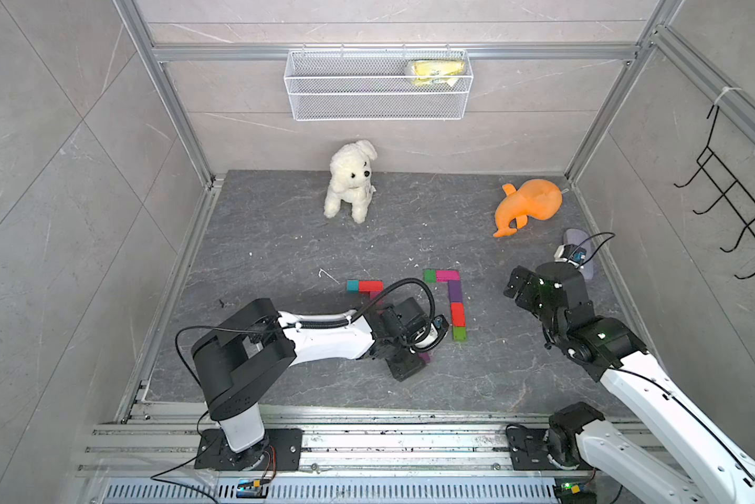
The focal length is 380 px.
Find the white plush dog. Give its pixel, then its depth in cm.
(350, 174), 98.5 cm
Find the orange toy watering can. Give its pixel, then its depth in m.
(540, 199), 1.074 m
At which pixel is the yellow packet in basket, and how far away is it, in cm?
(427, 72), 86.6 cm
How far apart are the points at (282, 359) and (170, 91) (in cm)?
85.6
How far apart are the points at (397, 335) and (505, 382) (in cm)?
33.2
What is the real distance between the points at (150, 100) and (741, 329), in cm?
139.0
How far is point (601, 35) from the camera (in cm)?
92.2
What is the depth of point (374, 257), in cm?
104.8
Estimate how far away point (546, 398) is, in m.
0.818
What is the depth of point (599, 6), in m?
0.875
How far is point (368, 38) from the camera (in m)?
0.922
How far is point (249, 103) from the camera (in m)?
1.068
